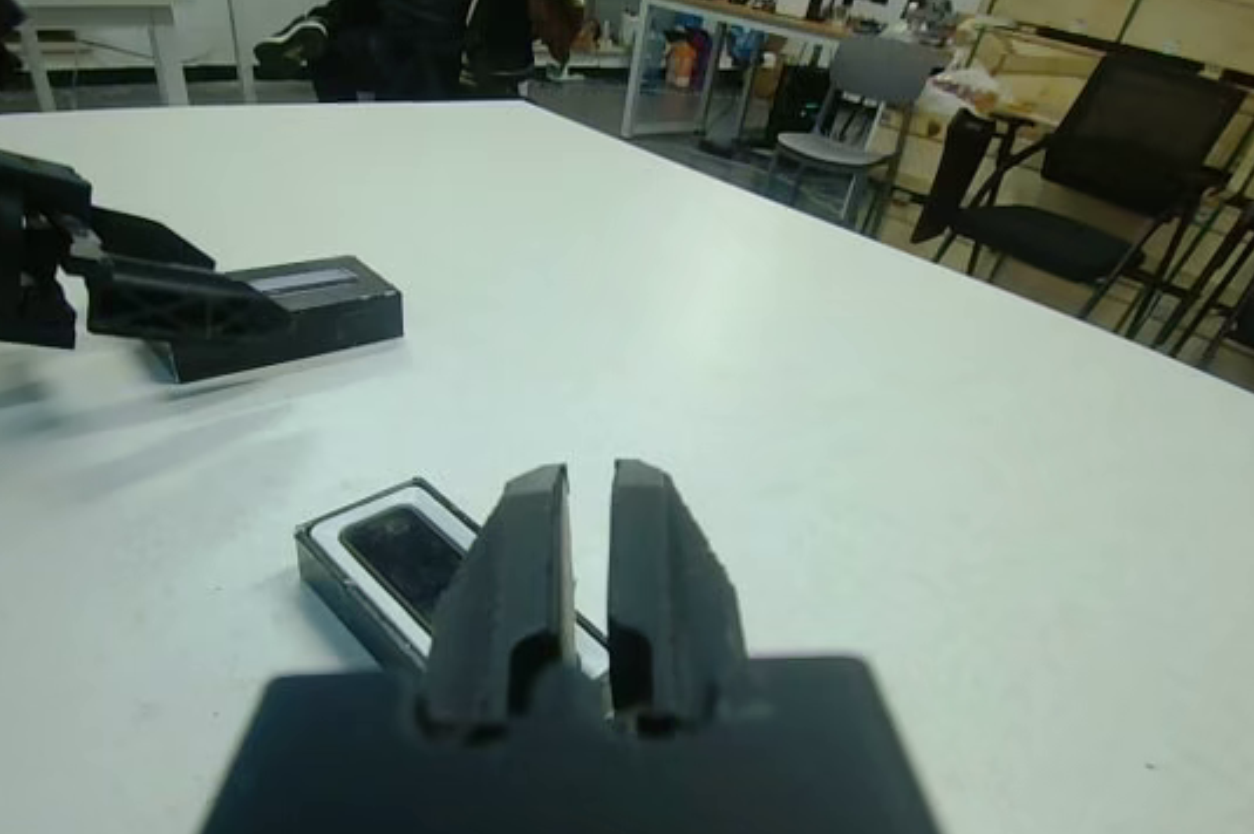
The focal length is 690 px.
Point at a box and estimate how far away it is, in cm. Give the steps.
Location: (336, 565)
Edges: (339, 620), (458, 510)
Size in pixels = sqrt((458 - 339)^2 + (620 - 510)^2) = 162 px
Real size: about 5.1 cm
Distance from the camera = focal length * real size / size in pixels = 690 * 5.1 / 162 = 21.7 cm
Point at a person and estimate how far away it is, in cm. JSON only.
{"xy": [409, 1], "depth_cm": 193.1}
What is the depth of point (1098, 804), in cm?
20.7
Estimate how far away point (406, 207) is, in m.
0.52
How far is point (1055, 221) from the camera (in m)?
2.08
